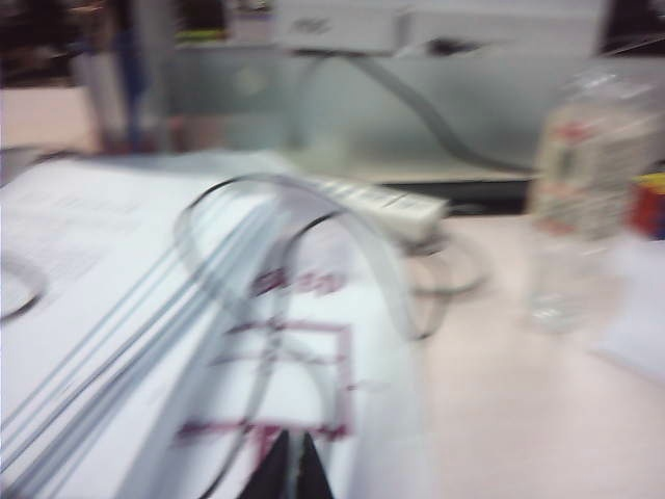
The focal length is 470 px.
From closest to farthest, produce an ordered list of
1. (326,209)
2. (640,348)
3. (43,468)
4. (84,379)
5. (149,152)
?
1. (43,468)
2. (84,379)
3. (640,348)
4. (326,209)
5. (149,152)

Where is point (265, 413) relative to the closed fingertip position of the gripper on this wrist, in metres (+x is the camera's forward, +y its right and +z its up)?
(0.179, -0.035, -0.056)

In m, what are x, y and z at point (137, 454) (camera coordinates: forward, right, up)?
(0.215, -0.092, -0.092)

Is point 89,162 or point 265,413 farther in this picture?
point 89,162

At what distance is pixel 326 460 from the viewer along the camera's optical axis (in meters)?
0.251

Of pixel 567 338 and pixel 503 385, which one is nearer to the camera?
pixel 503 385

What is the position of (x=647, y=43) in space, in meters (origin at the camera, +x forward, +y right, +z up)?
(0.830, 0.540, 0.366)

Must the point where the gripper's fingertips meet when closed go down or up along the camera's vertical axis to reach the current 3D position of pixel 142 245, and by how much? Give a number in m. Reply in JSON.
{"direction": "up", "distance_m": 0.041}

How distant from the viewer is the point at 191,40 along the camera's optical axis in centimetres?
74.5

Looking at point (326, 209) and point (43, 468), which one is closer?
point (43, 468)

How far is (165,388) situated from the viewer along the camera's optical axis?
0.246 meters

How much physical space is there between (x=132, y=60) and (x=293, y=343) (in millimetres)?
347

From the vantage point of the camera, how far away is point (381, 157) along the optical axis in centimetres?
69.0

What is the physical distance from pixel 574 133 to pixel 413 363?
0.188 m

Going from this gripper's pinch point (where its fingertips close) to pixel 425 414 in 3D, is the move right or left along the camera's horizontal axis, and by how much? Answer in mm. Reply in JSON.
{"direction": "right", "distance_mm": 65}

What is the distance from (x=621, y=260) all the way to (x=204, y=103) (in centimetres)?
53.0

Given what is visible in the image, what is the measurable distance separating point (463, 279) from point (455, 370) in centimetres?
12.8

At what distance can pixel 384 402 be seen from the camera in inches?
11.62

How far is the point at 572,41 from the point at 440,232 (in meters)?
0.460

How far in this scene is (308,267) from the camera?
0.407m

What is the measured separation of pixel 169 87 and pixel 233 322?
35.3cm

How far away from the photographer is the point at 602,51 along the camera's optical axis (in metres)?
0.800

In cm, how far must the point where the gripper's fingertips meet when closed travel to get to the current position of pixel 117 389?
17.9

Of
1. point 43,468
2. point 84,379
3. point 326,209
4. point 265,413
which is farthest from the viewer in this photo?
point 326,209

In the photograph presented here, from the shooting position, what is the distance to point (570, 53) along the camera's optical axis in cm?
75.8

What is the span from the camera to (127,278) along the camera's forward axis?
0.306 m

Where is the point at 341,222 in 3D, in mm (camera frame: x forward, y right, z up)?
(461, 0, 27)
